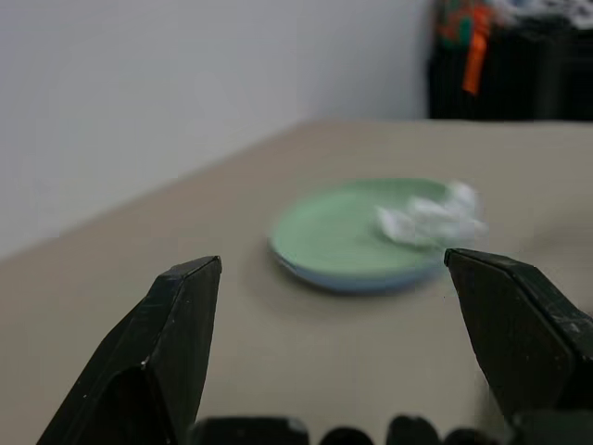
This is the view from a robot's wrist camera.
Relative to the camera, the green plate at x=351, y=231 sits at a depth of 37 cm.
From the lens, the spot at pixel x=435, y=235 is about 32 cm away.
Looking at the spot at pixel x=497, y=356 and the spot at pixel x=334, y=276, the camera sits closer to the spot at pixel x=497, y=356.
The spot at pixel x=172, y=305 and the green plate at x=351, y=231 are 31 cm apart.
